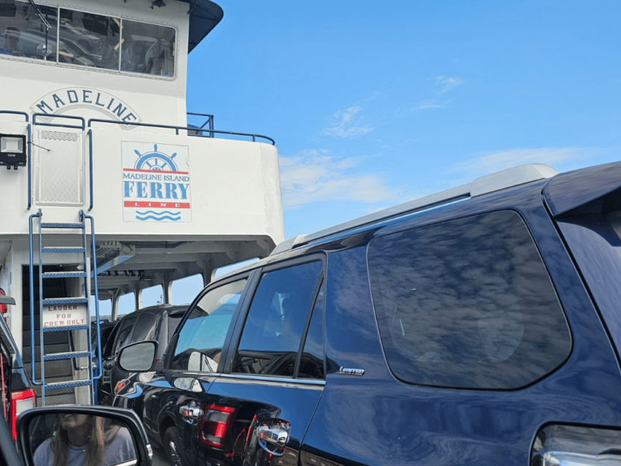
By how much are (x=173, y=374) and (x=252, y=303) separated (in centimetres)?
111

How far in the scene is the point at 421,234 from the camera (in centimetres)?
176

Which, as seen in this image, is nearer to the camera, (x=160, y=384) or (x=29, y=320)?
(x=160, y=384)

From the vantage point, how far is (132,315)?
888cm

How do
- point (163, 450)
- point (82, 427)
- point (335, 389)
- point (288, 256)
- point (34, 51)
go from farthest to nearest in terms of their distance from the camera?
1. point (34, 51)
2. point (163, 450)
3. point (288, 256)
4. point (335, 389)
5. point (82, 427)

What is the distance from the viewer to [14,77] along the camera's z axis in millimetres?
9500

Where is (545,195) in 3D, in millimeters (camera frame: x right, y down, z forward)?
(591, -94, 1456)

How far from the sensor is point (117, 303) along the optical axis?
73.4 feet

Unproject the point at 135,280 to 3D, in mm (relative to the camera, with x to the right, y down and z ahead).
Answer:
(-5066, 1365, 16877)

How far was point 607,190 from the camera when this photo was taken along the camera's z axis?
1.33 meters

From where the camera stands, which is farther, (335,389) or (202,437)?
(202,437)

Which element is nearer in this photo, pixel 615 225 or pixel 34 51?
pixel 615 225

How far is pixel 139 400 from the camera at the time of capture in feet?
13.9

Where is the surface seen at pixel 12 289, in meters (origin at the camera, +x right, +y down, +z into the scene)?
(-4.14, 0.79, 8.13)

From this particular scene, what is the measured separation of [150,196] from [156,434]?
5.13m

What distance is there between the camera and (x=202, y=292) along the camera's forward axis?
384 cm

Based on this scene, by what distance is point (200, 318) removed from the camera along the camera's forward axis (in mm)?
3739

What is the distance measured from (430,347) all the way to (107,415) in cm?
88

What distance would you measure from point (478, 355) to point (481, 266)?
23 cm

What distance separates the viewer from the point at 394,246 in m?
1.86

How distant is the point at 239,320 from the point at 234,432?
0.68m

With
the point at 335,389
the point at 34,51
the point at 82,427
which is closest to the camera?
the point at 82,427

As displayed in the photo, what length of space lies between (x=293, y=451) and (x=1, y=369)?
1.17 metres
